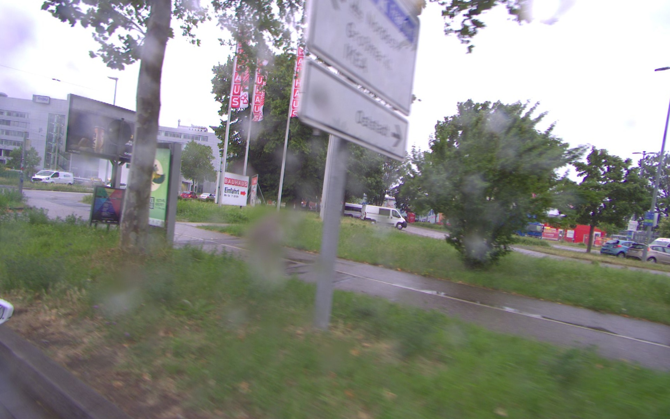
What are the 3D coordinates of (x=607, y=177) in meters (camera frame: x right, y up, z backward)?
(19.56, 2.84, -24.84)

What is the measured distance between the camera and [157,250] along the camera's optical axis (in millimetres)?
5503

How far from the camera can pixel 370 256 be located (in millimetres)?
10471

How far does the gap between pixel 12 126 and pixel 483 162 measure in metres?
11.7

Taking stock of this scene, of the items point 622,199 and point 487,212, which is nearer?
point 487,212

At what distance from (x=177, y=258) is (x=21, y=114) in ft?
21.9

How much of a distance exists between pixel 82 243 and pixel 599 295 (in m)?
10.9

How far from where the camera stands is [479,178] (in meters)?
8.67

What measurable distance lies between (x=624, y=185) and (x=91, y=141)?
33857 mm

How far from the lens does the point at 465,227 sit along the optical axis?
10461 mm

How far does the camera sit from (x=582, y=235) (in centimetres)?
6518

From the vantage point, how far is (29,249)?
5.36 metres

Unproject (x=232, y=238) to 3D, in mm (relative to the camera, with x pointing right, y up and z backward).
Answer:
(-3682, -664, -12208)

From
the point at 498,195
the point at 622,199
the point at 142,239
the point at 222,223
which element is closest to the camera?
the point at 142,239

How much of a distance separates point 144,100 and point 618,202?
29.8m

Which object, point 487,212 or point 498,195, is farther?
point 487,212

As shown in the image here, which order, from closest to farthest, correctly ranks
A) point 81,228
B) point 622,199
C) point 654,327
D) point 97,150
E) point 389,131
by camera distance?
point 389,131 → point 654,327 → point 81,228 → point 97,150 → point 622,199

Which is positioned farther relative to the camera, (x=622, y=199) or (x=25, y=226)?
(x=622, y=199)

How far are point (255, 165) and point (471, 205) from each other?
43.2 m

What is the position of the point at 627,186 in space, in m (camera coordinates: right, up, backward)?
(20.27, 2.14, -24.02)

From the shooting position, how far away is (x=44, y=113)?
8.89 metres

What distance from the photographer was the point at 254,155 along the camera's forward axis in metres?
48.4

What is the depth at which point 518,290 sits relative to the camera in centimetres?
804
